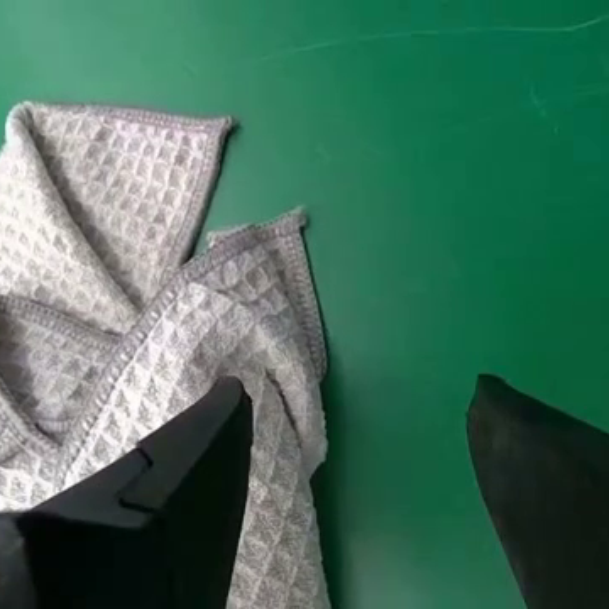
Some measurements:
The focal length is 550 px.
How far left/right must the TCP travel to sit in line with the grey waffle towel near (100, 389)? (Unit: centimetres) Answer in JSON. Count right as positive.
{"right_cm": -7.0}
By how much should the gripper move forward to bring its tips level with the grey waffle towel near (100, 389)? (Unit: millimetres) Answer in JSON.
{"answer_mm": 43}
